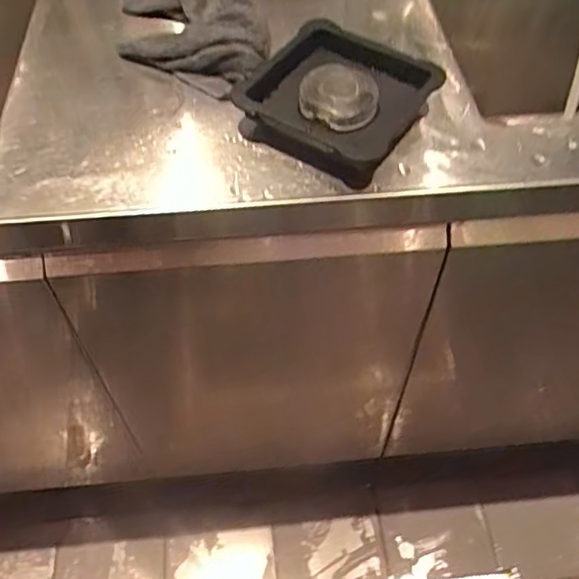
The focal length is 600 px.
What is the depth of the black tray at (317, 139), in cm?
57.9
